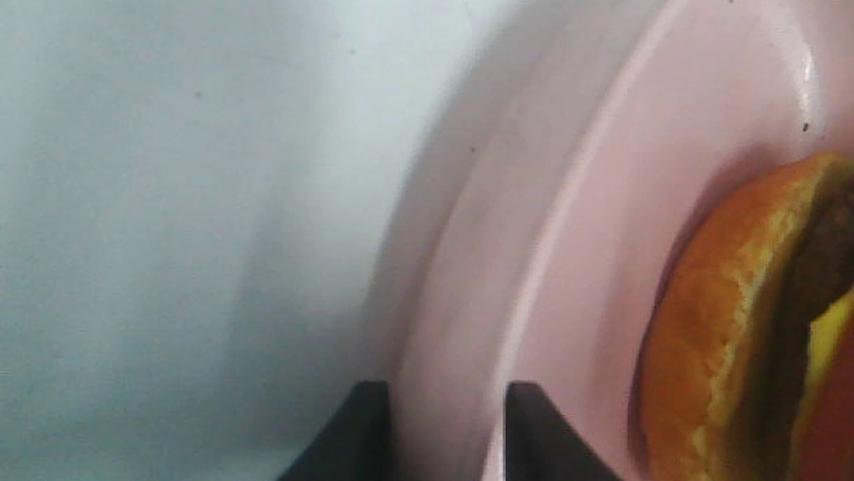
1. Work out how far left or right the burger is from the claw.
7.2 centimeters right
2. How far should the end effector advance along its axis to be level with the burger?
Around 3.6 centimeters
